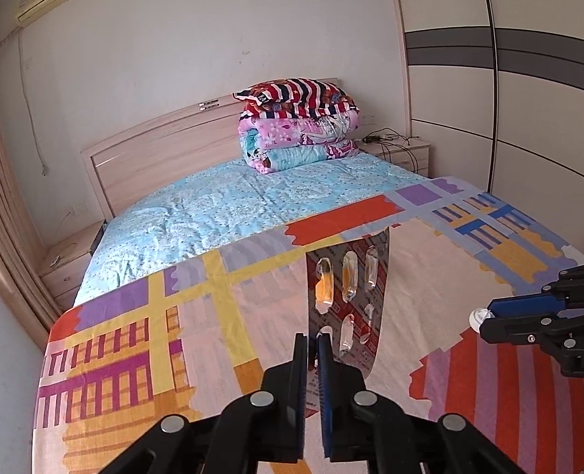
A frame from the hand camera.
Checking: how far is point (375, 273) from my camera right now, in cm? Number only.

14.1

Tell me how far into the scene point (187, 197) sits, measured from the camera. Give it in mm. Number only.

1507

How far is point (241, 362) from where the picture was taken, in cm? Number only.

24.4

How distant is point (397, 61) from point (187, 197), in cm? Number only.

188.6

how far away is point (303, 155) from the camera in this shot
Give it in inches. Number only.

60.7

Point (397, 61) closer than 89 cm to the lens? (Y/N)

N

